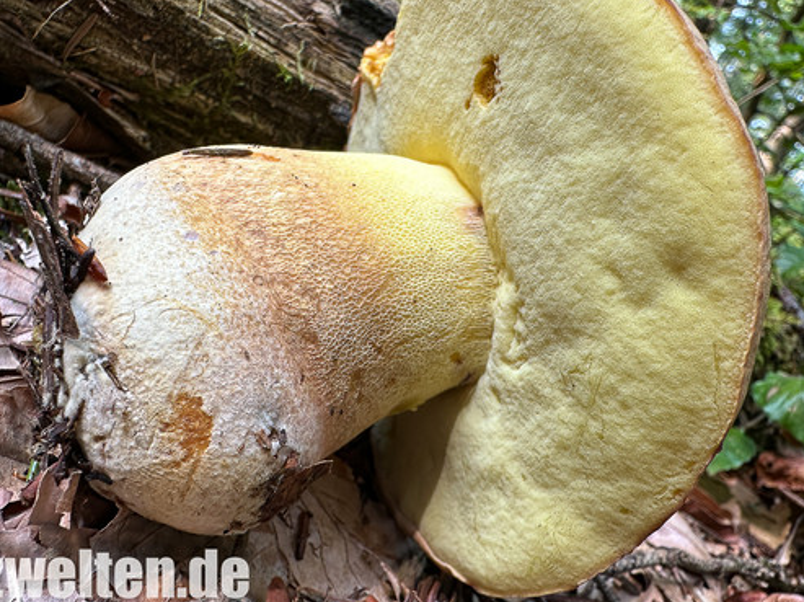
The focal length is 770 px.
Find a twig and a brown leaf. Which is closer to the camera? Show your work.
Twig: pixel (716, 568), depth ≈ 17.9 cm
Brown leaf: pixel (330, 542), depth ≈ 14.9 cm
Comparison: 14.9 < 17.9
Closer to the camera: brown leaf
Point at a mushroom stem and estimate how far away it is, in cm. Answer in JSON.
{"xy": [268, 320], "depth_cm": 11.6}
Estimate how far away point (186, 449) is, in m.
0.11
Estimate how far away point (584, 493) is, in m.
0.13
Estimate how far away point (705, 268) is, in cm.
10.8
